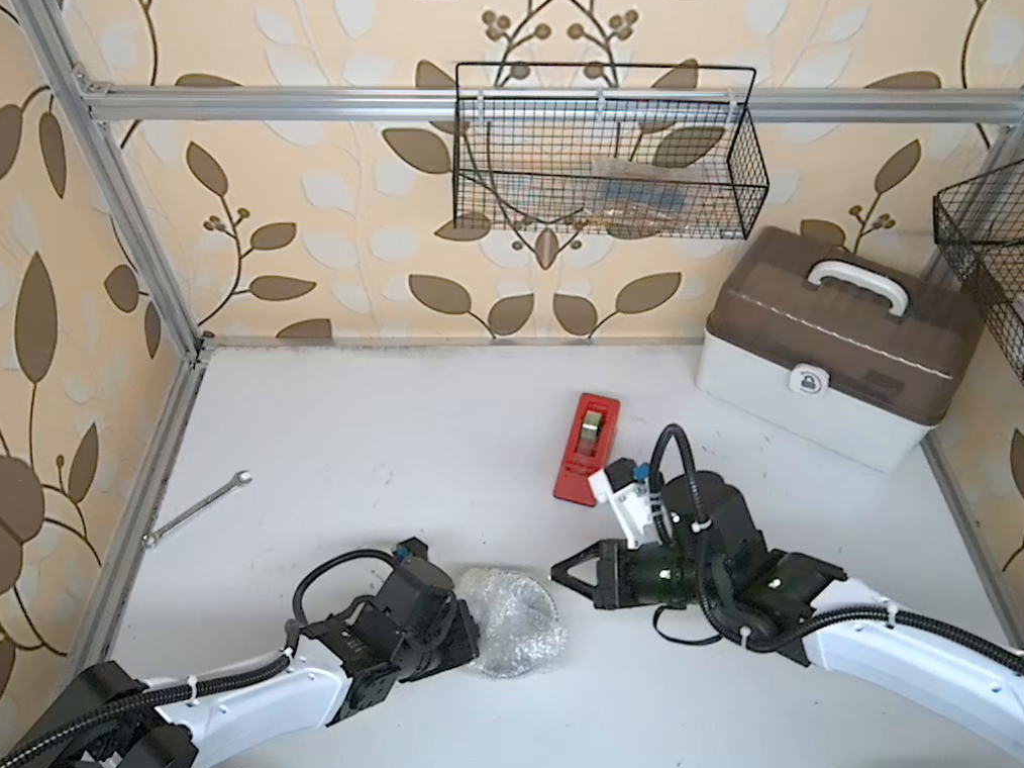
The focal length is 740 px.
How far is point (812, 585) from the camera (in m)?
0.602
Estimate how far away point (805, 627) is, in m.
0.569
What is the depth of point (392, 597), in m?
0.689
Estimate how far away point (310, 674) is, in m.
0.588
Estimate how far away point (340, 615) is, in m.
0.704
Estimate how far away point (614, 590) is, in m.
0.698
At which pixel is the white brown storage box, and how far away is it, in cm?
(856, 360), 92.7 cm
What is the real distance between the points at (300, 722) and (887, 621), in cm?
44.7
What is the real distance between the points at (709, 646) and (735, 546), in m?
0.111
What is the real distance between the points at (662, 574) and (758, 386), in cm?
43.3
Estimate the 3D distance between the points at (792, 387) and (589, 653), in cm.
44.7
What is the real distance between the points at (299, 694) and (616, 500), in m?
0.347
